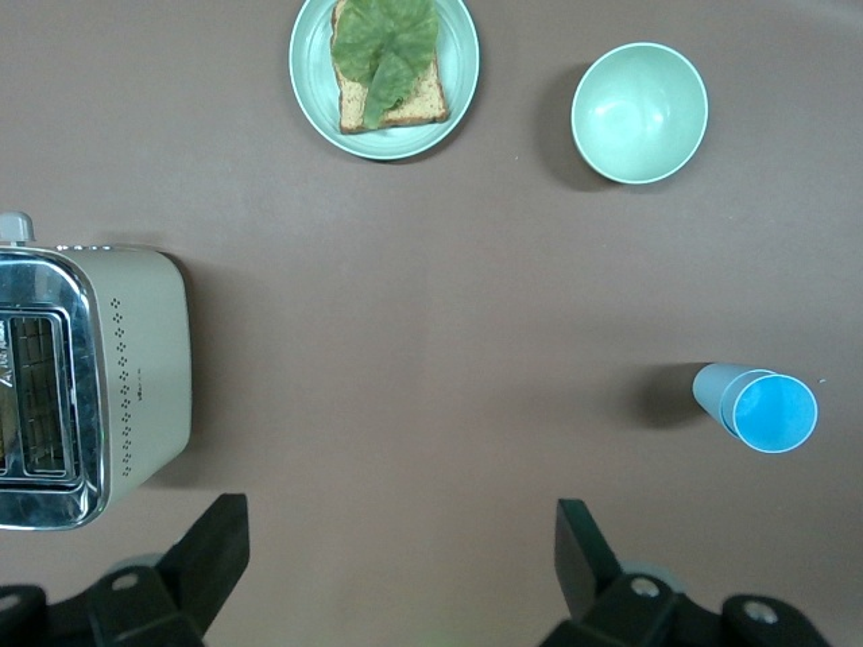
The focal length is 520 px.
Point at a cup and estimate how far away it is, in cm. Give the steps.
Position in the image: (765, 407)
Endpoints: (744, 441), (764, 369)
Size in pixels = √((764 − 744)² + (441 − 369)²) = 75 px
Real size ≈ 7.3 cm
Distance from the camera = focal length × real size ÷ size in pixels = 520 × 7.3 ÷ 75 = 50.6 cm
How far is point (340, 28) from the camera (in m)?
0.541
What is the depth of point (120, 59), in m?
0.571
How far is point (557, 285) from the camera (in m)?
0.597
